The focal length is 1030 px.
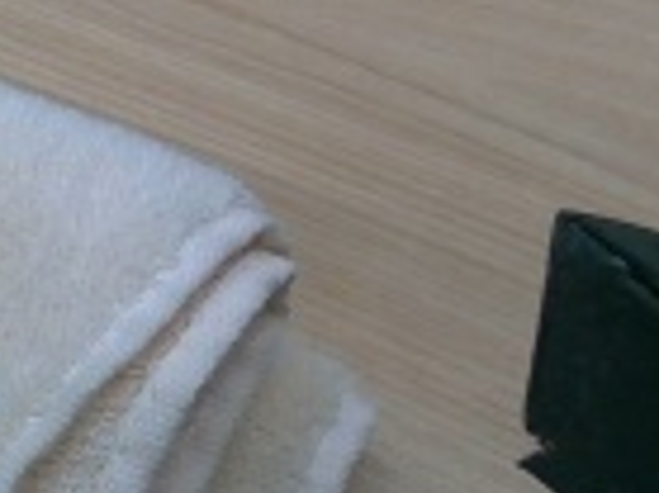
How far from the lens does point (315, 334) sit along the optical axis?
190 mm

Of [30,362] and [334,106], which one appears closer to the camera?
[30,362]

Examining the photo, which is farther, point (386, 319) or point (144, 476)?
point (386, 319)

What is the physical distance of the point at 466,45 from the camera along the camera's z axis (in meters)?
0.23

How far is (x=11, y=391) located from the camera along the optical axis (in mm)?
125

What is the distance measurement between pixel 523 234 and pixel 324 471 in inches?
2.83

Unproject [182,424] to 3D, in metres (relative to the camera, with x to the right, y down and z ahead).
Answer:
(-0.018, 0.022, 0.128)

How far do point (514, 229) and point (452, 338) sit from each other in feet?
0.09

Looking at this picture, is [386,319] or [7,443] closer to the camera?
[7,443]

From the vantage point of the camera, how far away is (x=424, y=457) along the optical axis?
0.587 feet

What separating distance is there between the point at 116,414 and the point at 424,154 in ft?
0.35

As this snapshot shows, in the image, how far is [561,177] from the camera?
8.38 inches

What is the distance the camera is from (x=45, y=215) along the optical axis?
5.29 inches

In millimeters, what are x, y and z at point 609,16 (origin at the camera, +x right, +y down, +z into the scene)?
(58, -50, 238)

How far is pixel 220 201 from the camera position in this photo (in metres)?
0.14

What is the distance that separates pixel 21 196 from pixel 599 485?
0.08m

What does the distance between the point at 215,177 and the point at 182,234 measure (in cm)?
1.2

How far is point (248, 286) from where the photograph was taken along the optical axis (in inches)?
5.29

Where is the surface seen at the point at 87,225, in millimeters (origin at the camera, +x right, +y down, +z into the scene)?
(-32, -3, 134)

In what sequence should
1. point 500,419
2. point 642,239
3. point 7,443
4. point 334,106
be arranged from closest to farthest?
point 642,239 < point 7,443 < point 500,419 < point 334,106

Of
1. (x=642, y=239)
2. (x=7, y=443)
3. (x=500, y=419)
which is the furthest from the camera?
(x=500, y=419)

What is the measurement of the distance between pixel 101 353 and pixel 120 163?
2.9 centimetres

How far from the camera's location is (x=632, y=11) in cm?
23.9
